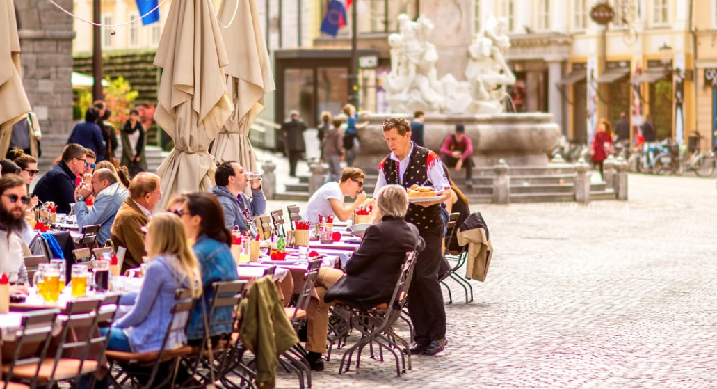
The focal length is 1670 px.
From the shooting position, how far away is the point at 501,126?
32693 millimetres

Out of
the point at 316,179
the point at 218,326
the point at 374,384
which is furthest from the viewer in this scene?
the point at 316,179

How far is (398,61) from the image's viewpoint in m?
33.3

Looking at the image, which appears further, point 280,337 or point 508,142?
point 508,142

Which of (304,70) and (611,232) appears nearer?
(611,232)

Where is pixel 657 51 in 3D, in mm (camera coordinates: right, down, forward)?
(9672, -4632, 53656)

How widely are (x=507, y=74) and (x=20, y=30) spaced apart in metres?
10.6

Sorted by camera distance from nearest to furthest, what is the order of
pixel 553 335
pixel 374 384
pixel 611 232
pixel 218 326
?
pixel 218 326, pixel 374 384, pixel 553 335, pixel 611 232

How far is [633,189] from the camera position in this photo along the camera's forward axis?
36910mm

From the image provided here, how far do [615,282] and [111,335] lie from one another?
9395 mm

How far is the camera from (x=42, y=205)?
50.2ft

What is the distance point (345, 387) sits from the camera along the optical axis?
10.8 metres

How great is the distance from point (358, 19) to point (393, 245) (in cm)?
4903

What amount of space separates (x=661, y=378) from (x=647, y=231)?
543 inches

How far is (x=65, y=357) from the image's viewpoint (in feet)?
28.2

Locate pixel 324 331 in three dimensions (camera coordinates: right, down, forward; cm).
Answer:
(-23, 92, 1128)

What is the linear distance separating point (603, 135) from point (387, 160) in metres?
26.5

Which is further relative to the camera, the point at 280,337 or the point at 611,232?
the point at 611,232

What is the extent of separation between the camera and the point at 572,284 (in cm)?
1719

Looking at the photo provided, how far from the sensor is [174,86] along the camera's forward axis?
15192mm

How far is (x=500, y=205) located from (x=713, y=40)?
2333cm

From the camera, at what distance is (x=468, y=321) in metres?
14.0

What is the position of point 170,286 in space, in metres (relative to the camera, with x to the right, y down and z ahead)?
(-0.98, 0.48, 8.79)
